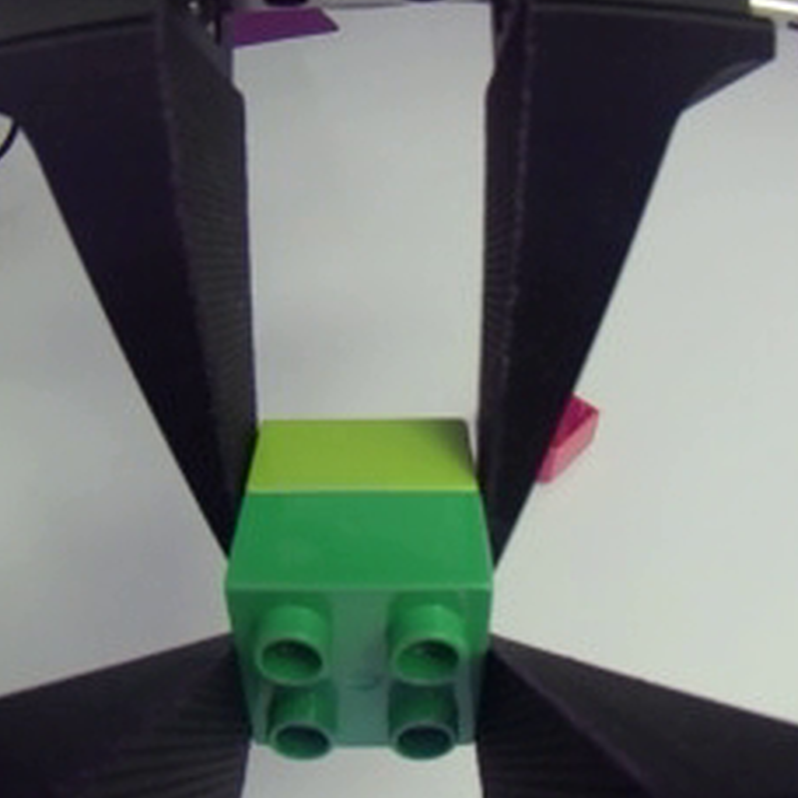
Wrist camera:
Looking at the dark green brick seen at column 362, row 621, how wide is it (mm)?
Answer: Maybe 31 mm.
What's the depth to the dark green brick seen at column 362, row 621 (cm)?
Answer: About 9 cm.
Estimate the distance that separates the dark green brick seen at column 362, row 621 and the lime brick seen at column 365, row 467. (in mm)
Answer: Looks like 25 mm.
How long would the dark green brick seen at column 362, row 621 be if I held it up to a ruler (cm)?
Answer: Best guess, 5 cm.
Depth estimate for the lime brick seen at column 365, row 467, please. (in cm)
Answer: The lime brick seen at column 365, row 467 sits about 11 cm away.
